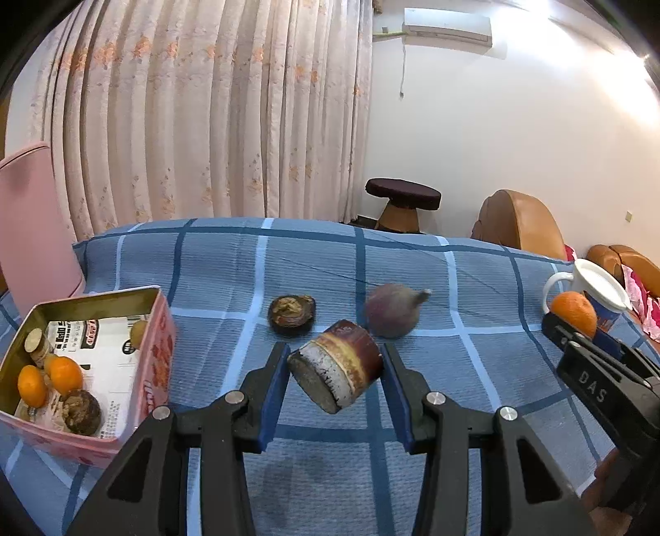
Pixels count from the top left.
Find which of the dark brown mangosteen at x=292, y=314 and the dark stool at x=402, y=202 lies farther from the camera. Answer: The dark stool.
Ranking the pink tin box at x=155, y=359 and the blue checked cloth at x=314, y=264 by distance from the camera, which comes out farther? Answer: The blue checked cloth.
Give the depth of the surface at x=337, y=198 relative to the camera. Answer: 82.3 inches.
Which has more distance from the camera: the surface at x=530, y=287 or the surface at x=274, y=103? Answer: The surface at x=274, y=103.
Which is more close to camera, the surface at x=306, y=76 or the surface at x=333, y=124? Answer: The surface at x=306, y=76.
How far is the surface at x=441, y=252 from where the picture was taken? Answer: 10.7 inches.
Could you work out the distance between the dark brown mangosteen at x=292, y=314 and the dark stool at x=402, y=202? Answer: 72.5 inches.
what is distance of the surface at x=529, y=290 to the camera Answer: 10.2 inches.
